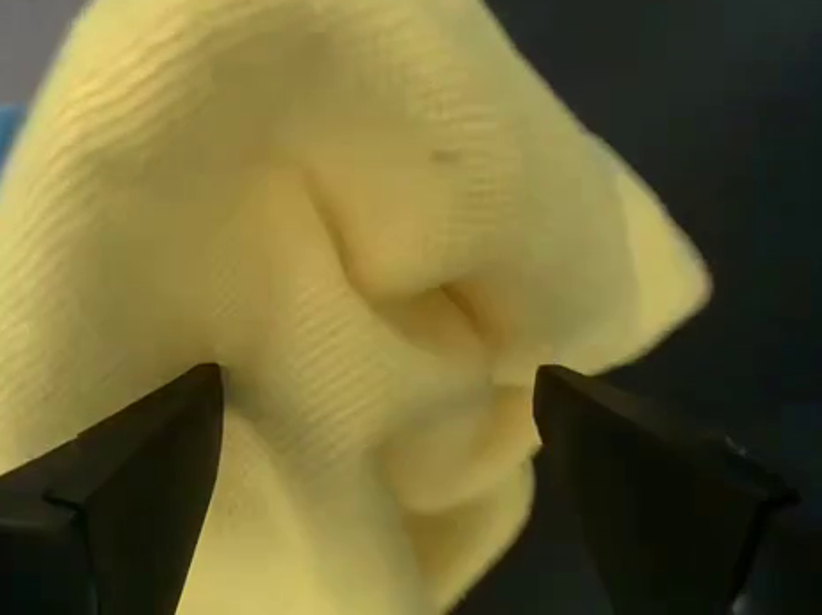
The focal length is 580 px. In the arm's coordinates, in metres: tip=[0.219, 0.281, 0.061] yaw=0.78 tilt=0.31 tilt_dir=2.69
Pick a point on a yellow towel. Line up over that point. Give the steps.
Yellow towel: pixel (344, 279)
Spot straight below the gripper: (383, 401)
Gap right in the image: about -0.008 m
Gap up in the image: about 0.023 m
Image right, in the arm's axes = (cos(yaw), sin(yaw)) = (cos(0.78), sin(0.78)) = (0.711, 0.703)
Image up, in the arm's axes = (-sin(yaw), cos(yaw)) = (-0.703, 0.711)
Move = gap right * image right + gap up * image up = -0.008 * (0.711, 0.703) + 0.023 * (-0.703, 0.711) = (-0.022, 0.011) m
Goal = tip + move = (0.219, 0.281) + (-0.022, 0.011) = (0.197, 0.292) m
Length of the move = sqrt((-0.022)^2 + 0.011^2) = 0.025 m
Lined up before the move (within 0.02 m)? 0.025 >= 0.02, so no
